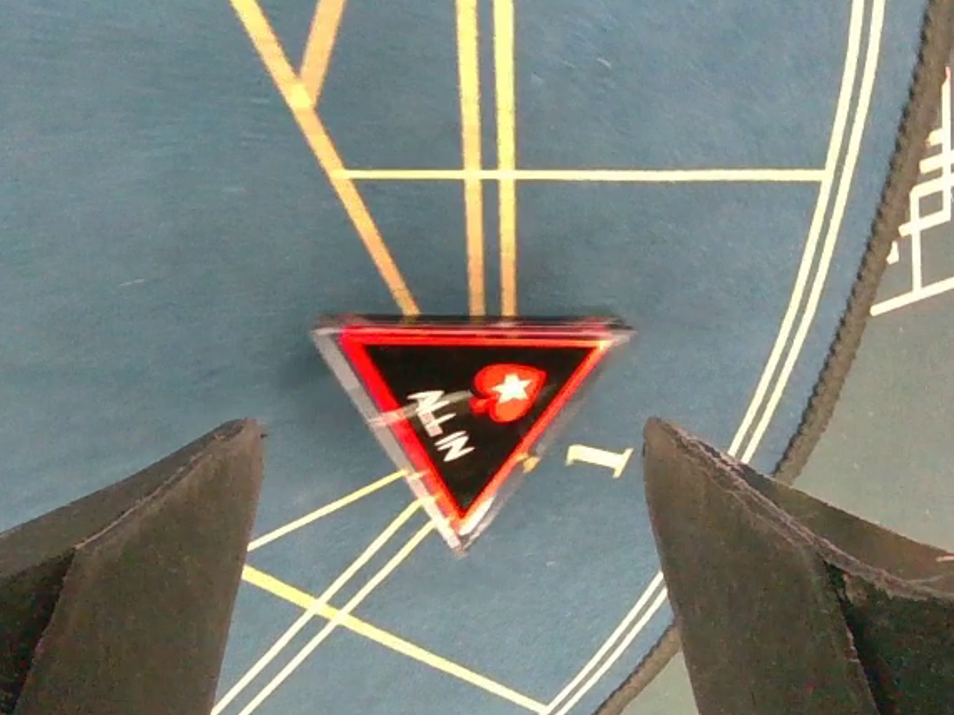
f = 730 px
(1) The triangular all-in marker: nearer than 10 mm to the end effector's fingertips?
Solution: No.
